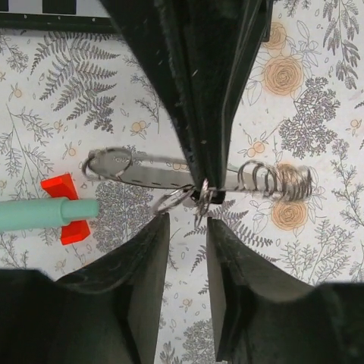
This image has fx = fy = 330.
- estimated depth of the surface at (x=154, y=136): 0.36 metres.
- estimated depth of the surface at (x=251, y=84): 0.34 metres.
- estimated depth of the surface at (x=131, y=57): 0.35 metres.
